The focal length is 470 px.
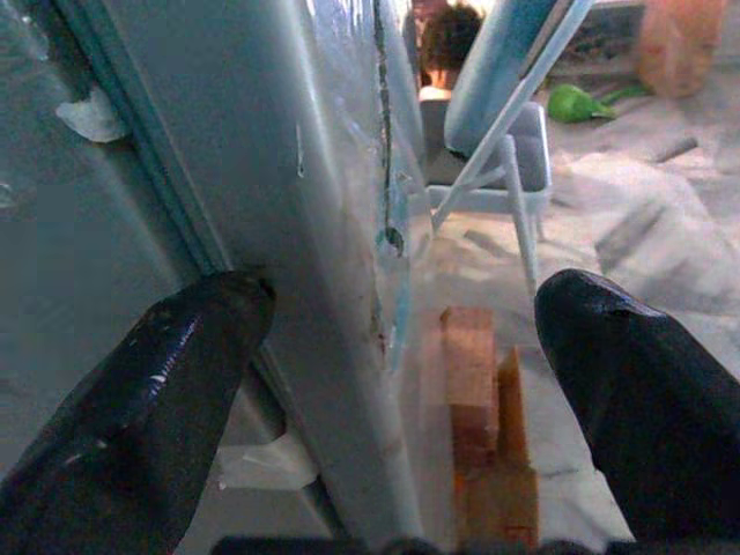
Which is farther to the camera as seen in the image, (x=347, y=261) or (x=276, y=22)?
(x=347, y=261)

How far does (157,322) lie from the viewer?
0.074 m

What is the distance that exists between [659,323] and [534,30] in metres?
0.680

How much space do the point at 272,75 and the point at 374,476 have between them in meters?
0.132

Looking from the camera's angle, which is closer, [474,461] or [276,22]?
[276,22]

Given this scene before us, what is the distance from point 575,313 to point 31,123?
0.338 feet

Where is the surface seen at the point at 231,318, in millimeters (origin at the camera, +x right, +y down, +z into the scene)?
(-26, 8, 85)

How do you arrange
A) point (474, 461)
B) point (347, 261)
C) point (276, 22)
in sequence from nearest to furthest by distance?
point (276, 22) → point (347, 261) → point (474, 461)

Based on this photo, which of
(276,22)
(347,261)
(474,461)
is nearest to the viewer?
(276,22)

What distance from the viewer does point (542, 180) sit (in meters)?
0.788

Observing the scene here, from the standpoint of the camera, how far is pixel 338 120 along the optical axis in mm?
101

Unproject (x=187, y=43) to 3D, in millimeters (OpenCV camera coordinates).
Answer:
(-29, -36, 72)

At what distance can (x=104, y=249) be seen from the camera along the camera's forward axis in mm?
94

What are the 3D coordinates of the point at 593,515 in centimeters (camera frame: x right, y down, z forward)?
(36.4, 39.5, 77.7)

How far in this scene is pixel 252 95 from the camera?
0.254 ft

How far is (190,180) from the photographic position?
0.283 ft

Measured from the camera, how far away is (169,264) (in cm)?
9.8

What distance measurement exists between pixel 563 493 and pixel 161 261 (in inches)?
34.76

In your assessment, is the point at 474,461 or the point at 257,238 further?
the point at 474,461

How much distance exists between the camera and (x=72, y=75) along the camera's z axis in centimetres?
7.8

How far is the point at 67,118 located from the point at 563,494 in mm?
912

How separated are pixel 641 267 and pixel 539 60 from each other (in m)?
0.730

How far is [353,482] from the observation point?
16.3cm
